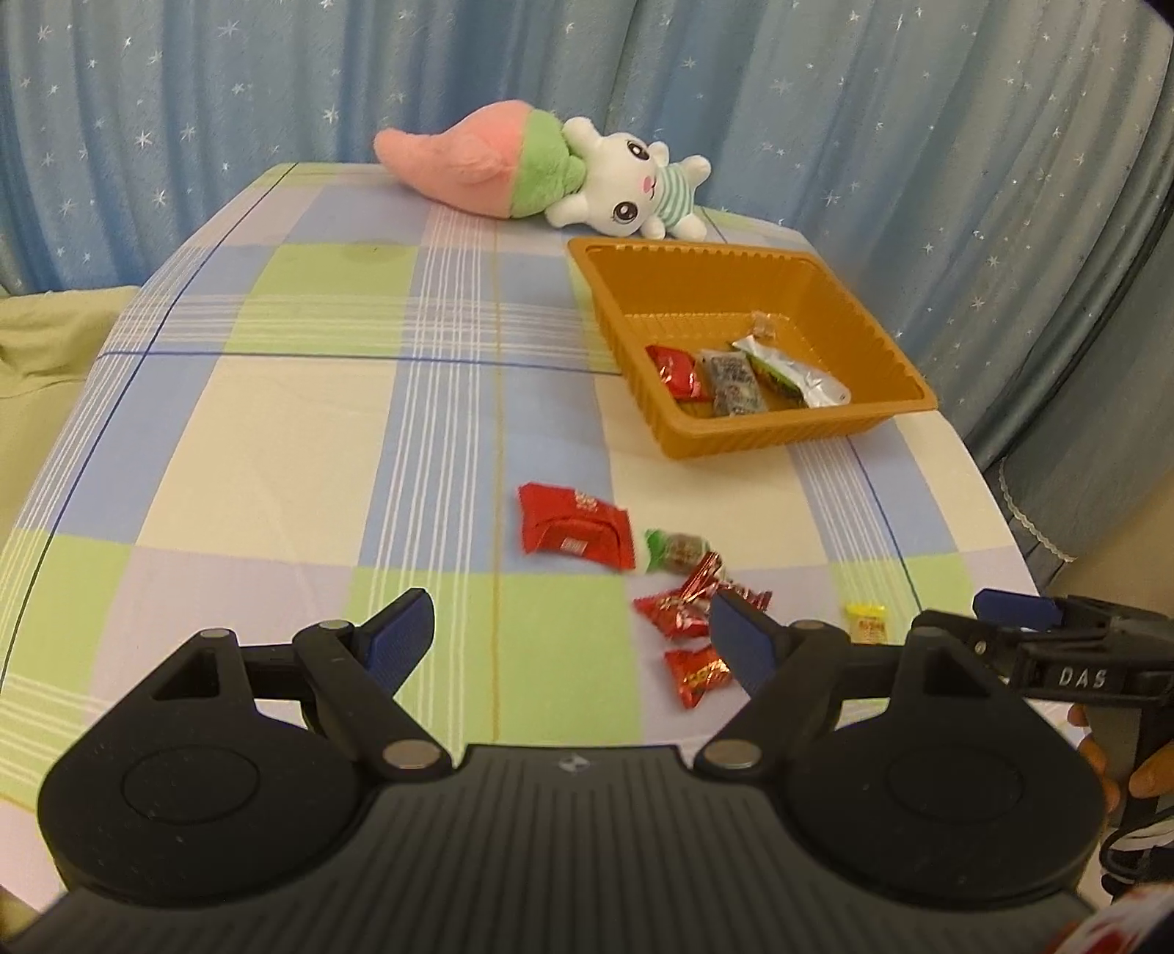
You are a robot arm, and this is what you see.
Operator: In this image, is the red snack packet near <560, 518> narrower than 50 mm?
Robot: Yes
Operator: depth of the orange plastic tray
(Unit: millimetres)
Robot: About 476 mm
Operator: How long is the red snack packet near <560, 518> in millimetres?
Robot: About 64 mm
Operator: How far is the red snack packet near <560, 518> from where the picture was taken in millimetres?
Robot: About 296 mm
